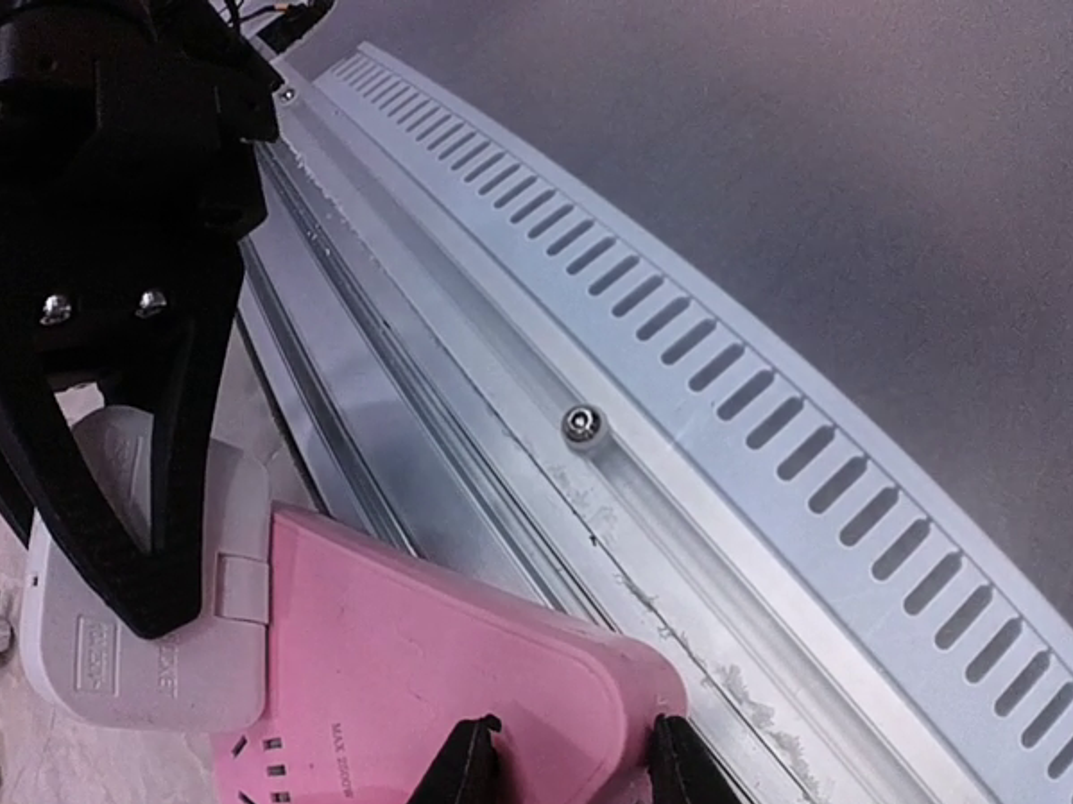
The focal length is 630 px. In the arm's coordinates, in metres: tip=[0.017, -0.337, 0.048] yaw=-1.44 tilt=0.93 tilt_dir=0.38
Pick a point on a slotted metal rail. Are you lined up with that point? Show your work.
Slotted metal rail: pixel (738, 448)
Going straight down, the gripper lands at: (568, 744)
Gap right in the picture ≈ 0.031 m
Gap up in the picture ≈ 0.066 m
Picture right, in the arm's axes = (cos(yaw), sin(yaw)) = (cos(-1.44), sin(-1.44)) = (0.130, -0.991)
Picture up, in the arm's axes = (-sin(yaw), cos(yaw)) = (0.991, 0.130)
Move = gap right * picture right + gap up * picture up = 0.031 * (0.130, -0.991) + 0.066 * (0.991, 0.130) = (0.069, -0.022) m
New position = tip + move = (0.017, -0.337) + (0.069, -0.022) = (0.086, -0.359) m
Length of the move = sqrt(0.069^2 + (-0.022)^2) = 0.072 m
Lined up (within 0.02 m)? 0.072 >= 0.02, so no
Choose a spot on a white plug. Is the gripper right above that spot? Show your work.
White plug: pixel (120, 672)
Going straight down, the gripper lands at: (568, 744)
Gap right in the picture ≈ -0.083 m
Gap up in the picture ≈ 0.006 m
Picture right, in the arm's axes = (cos(yaw), sin(yaw)) = (cos(-1.44), sin(-1.44)) = (0.130, -0.991)
Picture up, in the arm's axes = (-sin(yaw), cos(yaw)) = (0.991, 0.130)
Move = gap right * picture right + gap up * picture up = -0.083 * (0.130, -0.991) + 0.006 * (0.991, 0.130) = (-0.005, 0.083) m
New position = tip + move = (0.017, -0.337) + (-0.005, 0.083) = (0.012, -0.254) m
Length of the move = sqrt((-0.005)^2 + 0.083^2) = 0.083 m
Lined up (within 0.02 m)? 0.083 >= 0.02, so no
